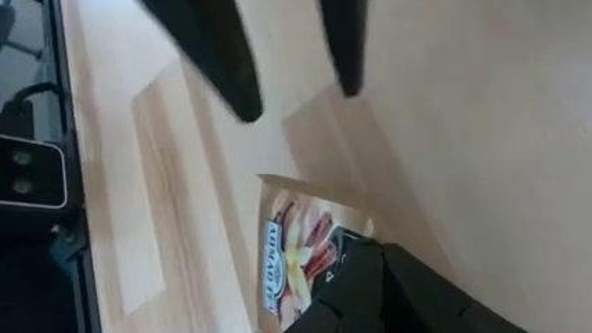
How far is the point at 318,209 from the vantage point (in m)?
0.134

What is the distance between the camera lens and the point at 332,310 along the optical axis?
0.070 metres

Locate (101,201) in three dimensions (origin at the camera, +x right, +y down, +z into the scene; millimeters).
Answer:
(-107, 19, 259)

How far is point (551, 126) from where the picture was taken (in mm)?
123

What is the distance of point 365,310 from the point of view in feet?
0.230

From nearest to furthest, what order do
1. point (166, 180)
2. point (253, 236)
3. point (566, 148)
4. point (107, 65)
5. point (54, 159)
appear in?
point (566, 148), point (253, 236), point (166, 180), point (54, 159), point (107, 65)

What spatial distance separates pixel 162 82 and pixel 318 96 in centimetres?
10.5

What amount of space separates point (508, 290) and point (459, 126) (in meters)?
0.052

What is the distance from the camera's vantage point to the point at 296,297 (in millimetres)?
140

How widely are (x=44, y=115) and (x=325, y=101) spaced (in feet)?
0.703

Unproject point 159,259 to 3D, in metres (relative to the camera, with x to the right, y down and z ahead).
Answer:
(-0.064, 0.044, 0.217)

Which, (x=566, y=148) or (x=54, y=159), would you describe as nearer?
(x=566, y=148)

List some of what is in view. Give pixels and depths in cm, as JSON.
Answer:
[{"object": "tea sachet", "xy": [298, 259], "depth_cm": 14.1}]

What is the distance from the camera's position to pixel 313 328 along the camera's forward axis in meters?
0.064

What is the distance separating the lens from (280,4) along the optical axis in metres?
0.203

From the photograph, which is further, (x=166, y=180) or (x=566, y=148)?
(x=166, y=180)

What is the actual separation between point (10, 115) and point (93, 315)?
0.129 meters

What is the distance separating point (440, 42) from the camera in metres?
0.150
